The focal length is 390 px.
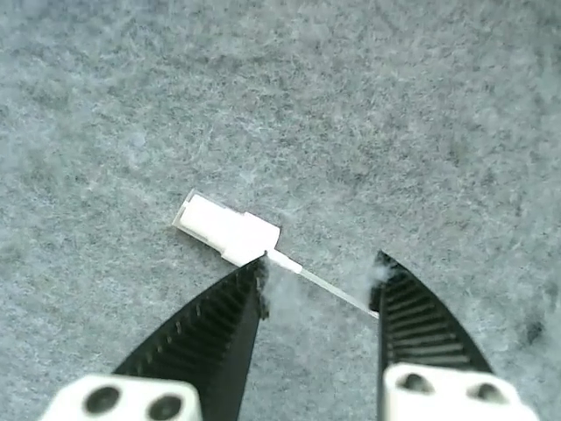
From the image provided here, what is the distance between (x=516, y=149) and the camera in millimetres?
189

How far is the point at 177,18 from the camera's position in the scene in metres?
0.157

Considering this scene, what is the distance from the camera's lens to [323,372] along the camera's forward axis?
0.212m

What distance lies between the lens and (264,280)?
5.11 inches

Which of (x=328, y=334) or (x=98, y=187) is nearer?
(x=98, y=187)

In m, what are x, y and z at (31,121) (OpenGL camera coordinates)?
(-0.101, 0.036, -0.161)

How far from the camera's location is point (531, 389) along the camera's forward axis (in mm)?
233

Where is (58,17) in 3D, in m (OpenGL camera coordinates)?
(-0.085, 0.073, -0.152)

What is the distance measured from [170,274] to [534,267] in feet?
0.610

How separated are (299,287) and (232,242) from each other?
4.1 cm

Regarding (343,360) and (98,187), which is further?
(343,360)

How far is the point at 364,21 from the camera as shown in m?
0.165

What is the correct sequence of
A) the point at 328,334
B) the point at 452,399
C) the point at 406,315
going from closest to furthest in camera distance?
1. the point at 452,399
2. the point at 406,315
3. the point at 328,334

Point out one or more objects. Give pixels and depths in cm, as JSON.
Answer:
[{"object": "long thin dip tube", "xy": [331, 288], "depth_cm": 19.9}]

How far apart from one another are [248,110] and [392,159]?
0.227 ft

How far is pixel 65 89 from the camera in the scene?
159 mm

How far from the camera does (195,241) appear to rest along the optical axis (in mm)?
184
